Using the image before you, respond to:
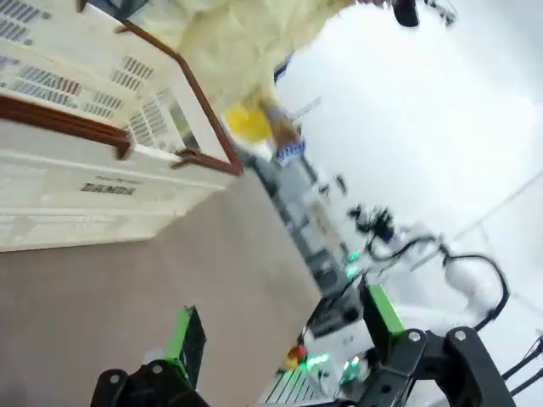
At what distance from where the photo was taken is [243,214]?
42.82 inches

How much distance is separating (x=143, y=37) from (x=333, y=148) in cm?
370.0

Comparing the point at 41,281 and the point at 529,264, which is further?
the point at 529,264

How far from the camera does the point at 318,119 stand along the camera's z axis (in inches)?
155.63

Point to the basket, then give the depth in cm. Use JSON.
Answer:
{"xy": [94, 181], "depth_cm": 24.9}

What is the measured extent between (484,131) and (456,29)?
1484mm

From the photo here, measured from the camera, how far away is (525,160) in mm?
2960

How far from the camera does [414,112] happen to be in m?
3.483

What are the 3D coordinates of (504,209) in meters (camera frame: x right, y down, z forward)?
(3.074, -0.015, 3.121)

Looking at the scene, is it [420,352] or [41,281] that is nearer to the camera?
[420,352]

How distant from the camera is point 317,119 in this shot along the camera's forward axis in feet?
12.987

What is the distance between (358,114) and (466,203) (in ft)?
5.923

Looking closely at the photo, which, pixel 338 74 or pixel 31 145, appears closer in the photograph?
pixel 31 145

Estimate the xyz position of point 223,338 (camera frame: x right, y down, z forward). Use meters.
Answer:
(-0.082, 0.252, 0.565)

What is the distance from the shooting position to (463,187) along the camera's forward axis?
3317 millimetres

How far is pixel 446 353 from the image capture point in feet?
0.281

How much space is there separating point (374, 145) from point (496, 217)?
189.9 centimetres

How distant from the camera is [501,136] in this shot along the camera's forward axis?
307.4cm
